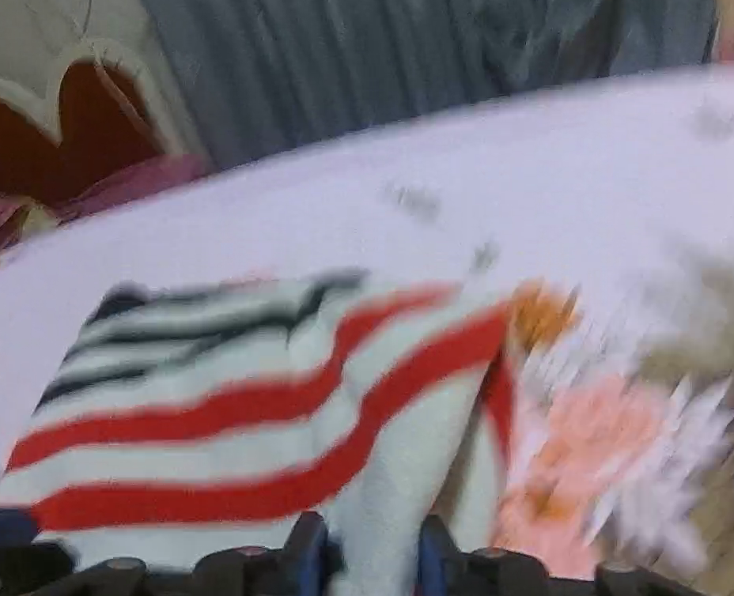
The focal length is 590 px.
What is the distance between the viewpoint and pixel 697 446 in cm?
18.4

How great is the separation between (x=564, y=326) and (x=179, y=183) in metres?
1.414

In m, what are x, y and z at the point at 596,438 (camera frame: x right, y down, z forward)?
(0.085, 0.050, 0.202)

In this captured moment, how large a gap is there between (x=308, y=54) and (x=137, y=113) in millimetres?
524

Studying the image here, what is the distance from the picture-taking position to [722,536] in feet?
0.505

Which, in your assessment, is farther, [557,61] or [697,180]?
[557,61]

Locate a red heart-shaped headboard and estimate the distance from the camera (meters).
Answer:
(54, 136), 1.578 meters

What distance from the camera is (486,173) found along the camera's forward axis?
385 mm

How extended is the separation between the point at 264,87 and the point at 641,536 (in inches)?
57.45

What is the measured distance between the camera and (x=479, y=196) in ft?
1.195

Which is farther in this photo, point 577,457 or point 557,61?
point 557,61

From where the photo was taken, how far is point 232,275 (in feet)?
1.220

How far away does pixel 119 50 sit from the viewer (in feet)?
4.753

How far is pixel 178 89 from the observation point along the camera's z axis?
1.489 m

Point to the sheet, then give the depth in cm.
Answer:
(584, 167), 35.9 cm

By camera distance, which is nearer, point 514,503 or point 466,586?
point 466,586

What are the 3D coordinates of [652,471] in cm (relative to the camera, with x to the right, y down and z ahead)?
(10.0, 5.8, 18.3)

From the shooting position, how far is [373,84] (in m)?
1.413

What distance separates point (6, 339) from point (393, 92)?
1.198 m
